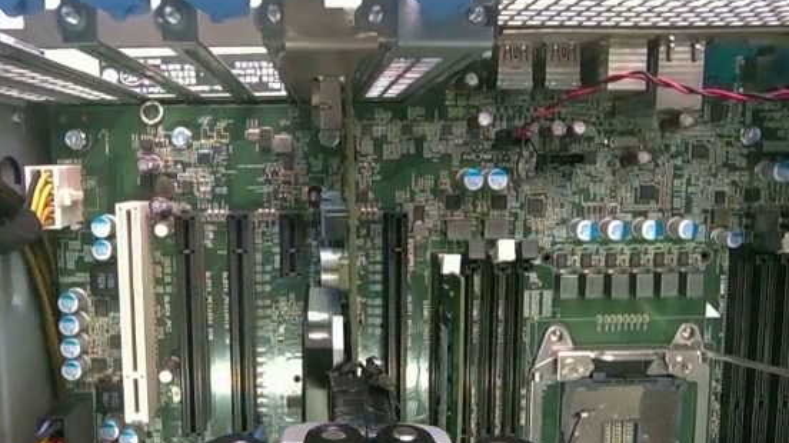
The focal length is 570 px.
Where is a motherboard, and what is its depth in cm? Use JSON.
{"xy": [529, 280], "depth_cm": 22.9}
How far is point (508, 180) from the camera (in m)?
0.23
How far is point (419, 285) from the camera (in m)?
0.23
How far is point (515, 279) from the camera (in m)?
0.23
